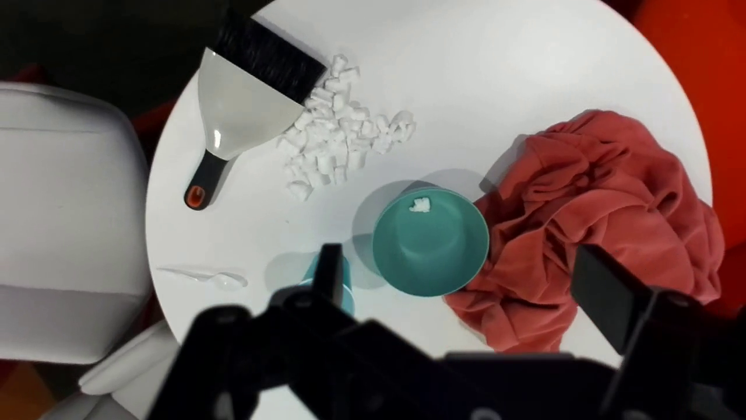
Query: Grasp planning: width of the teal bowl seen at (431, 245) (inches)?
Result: 6.8
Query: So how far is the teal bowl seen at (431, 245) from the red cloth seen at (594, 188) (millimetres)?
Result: 252
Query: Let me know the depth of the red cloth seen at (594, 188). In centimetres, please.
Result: 57.5
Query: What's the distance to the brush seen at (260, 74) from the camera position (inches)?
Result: 22.7
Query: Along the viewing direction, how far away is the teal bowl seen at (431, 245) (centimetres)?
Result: 69.4
